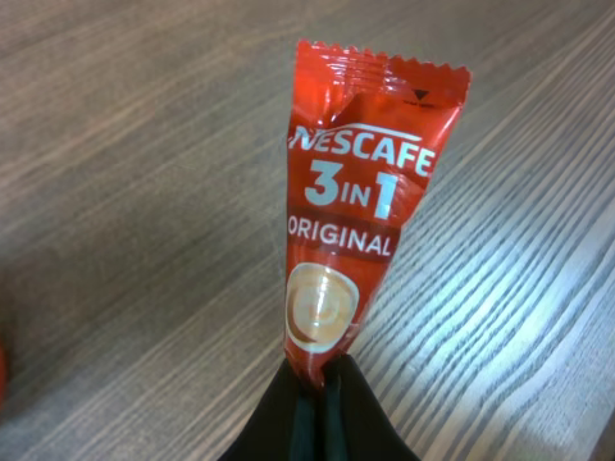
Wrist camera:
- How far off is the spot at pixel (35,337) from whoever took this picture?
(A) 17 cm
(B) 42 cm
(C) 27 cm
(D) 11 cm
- (A) 17 cm
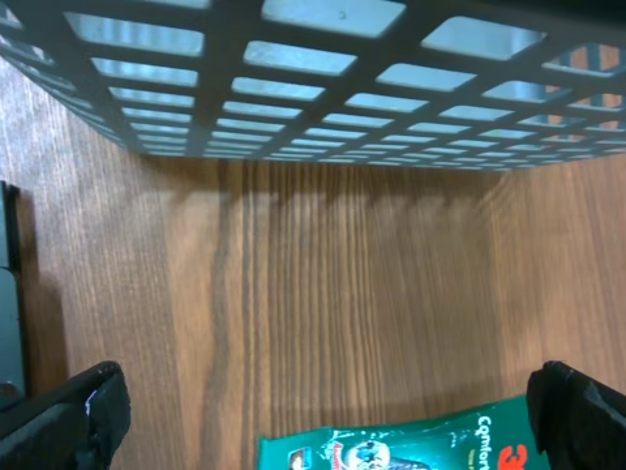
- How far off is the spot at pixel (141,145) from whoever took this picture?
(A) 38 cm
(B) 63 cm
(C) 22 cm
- (C) 22 cm
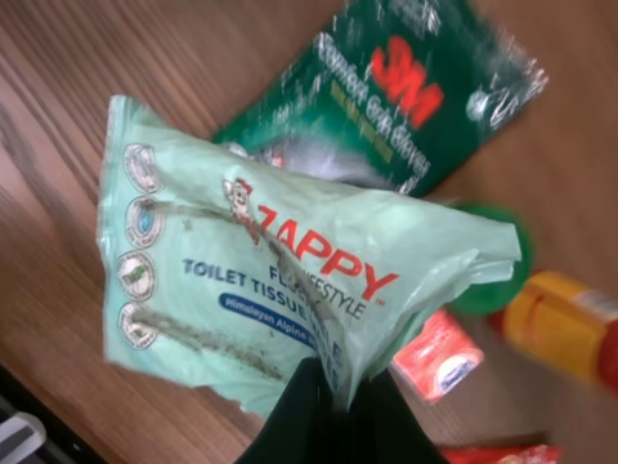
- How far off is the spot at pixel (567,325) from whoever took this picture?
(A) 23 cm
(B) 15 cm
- (A) 23 cm
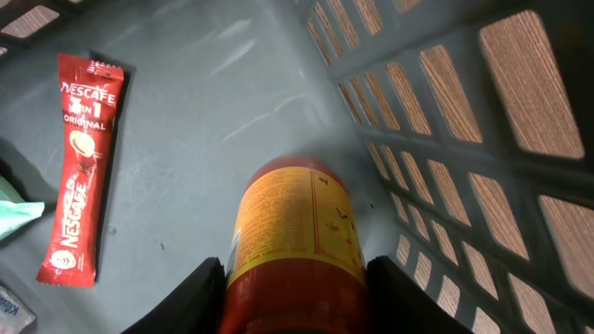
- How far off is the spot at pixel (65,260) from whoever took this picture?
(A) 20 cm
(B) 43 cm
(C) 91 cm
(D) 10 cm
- (A) 20 cm
